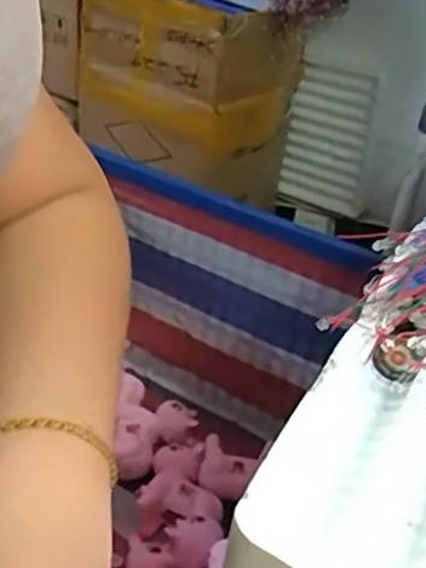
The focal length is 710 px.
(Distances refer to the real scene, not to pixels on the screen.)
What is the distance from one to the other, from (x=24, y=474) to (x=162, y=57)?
1333 millimetres

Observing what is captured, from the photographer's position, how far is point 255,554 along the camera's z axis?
245 millimetres

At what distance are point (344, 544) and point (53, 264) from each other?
156 mm

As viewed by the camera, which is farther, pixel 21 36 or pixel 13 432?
pixel 21 36

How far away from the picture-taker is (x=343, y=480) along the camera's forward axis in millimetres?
303

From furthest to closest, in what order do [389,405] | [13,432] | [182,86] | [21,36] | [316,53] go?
[316,53] → [182,86] → [389,405] → [21,36] → [13,432]

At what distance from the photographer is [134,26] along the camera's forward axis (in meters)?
1.460

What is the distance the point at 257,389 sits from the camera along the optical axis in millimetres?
1225

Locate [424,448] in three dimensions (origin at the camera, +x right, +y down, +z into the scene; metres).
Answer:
(0.094, 0.073, 0.324)

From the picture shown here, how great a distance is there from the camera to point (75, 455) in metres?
0.219

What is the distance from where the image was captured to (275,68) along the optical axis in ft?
4.666

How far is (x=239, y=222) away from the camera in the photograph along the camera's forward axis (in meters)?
1.097

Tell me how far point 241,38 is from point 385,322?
116.8 centimetres

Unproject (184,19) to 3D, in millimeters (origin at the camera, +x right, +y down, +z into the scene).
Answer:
(-56, -519, 1347)

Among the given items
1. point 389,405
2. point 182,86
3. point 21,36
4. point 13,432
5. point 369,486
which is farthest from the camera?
point 182,86

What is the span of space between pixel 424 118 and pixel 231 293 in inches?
23.02

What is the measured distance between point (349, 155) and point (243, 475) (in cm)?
88.9

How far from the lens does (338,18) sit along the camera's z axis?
62.57 inches

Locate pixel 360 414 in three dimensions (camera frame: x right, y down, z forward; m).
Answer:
(0.067, 0.059, 0.332)

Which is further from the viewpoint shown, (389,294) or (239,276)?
(239,276)

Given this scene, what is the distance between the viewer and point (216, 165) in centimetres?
145.8

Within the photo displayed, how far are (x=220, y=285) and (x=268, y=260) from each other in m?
0.104

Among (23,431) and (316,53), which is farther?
(316,53)
